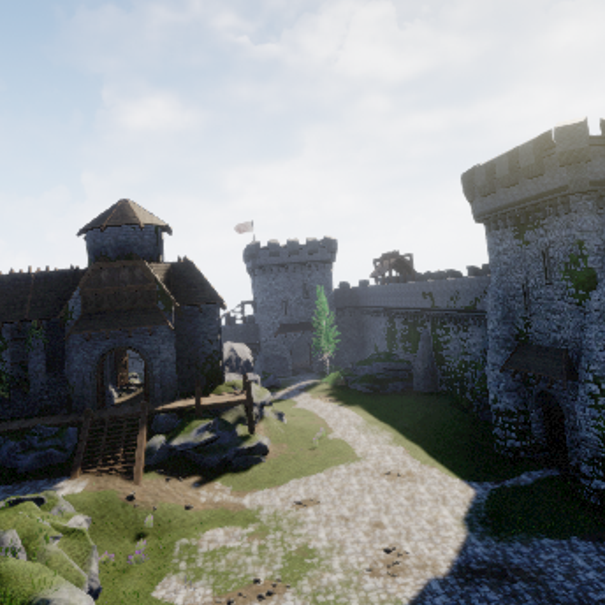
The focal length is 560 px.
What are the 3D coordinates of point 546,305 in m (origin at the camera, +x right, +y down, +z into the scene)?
(12.84, 0.06, 28.96)

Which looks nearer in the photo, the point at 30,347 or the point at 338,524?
the point at 338,524

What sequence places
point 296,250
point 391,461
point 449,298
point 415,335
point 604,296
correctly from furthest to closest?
1. point 296,250
2. point 415,335
3. point 449,298
4. point 391,461
5. point 604,296

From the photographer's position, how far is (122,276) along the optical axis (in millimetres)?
37005

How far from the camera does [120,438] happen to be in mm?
33114

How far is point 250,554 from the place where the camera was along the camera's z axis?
2417cm

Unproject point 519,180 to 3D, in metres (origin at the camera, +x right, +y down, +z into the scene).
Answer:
(11.73, -6.62, 28.89)

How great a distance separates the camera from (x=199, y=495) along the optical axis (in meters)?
30.4

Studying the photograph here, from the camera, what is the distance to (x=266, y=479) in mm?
33162

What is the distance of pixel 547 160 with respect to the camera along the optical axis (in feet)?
85.9

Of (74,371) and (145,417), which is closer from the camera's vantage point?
(145,417)

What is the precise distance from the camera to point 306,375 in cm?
7191

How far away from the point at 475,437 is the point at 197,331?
19.9 metres

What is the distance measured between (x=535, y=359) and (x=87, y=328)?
86.1 feet

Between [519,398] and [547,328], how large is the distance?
5.33 meters

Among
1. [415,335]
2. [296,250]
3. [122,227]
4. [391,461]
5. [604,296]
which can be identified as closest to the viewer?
[604,296]

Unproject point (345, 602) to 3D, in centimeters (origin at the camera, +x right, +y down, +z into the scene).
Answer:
(150, 953, 1981)

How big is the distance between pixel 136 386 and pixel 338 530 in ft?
90.0

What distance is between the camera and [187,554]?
81.8ft

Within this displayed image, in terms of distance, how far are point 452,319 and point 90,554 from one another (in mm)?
33557

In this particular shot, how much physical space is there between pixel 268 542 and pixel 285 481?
292 inches

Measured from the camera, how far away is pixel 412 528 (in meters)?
24.6
